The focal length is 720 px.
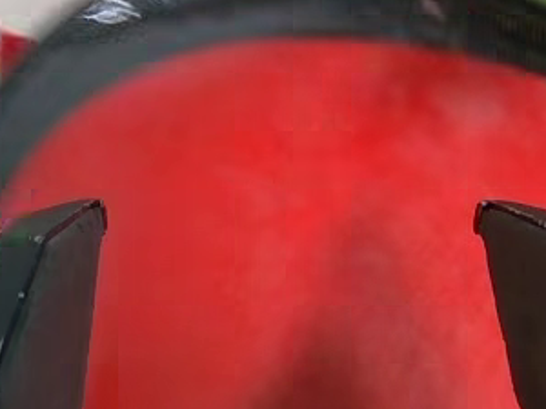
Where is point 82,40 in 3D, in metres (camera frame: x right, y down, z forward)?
(-0.048, -0.041, 0.178)

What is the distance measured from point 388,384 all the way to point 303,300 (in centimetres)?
2.4

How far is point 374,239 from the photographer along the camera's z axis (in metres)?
0.154

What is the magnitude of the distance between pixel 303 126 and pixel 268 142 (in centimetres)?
1.3

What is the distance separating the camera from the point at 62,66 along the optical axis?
17.1 cm

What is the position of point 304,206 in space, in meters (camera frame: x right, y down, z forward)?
(0.007, 0.000, 0.155)

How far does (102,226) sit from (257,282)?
50 mm

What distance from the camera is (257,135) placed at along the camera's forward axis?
165 millimetres

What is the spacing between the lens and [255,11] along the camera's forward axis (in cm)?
19.3

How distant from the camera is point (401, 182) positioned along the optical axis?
167mm

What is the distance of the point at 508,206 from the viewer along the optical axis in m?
0.104

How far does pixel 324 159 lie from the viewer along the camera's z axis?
0.547 ft

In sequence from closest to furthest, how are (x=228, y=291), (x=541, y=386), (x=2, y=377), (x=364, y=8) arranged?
(x=2, y=377) → (x=541, y=386) → (x=228, y=291) → (x=364, y=8)

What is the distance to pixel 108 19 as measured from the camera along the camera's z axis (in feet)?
0.603

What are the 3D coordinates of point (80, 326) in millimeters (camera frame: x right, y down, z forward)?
(-23, 15, 87)

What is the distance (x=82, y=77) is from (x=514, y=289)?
115mm

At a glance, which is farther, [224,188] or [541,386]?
[224,188]

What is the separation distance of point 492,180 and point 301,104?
50 mm

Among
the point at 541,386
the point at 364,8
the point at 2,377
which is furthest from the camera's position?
the point at 364,8

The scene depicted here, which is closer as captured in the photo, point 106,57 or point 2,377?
point 2,377

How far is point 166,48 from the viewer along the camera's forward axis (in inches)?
7.19
